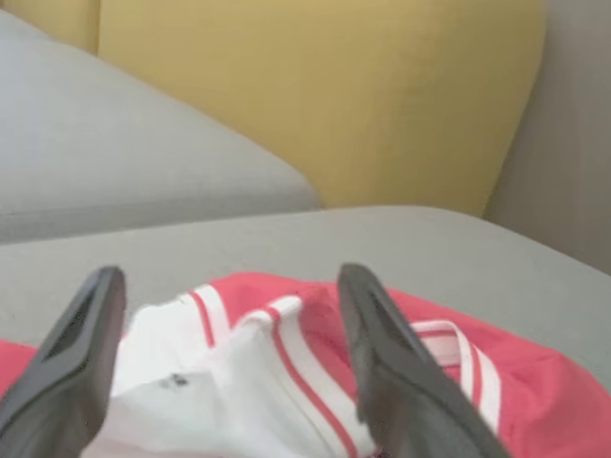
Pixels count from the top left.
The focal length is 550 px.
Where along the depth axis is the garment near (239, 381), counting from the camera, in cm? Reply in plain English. The depth of the garment near (239, 381) is 18.0 centimetres.
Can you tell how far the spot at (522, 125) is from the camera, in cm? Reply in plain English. Looking through the camera, the spot at (522, 125) is about 93.5 centimetres away.
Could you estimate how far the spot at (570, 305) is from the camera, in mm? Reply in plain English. The range from the camera to the spot at (570, 305) is 467 millimetres.
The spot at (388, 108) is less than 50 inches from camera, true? yes
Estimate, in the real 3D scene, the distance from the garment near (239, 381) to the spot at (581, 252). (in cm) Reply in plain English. The straight-line distance between the garment near (239, 381) and the spot at (581, 252) is 83.6 centimetres.
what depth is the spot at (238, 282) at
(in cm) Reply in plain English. The spot at (238, 282) sits 26.6 centimetres from the camera.
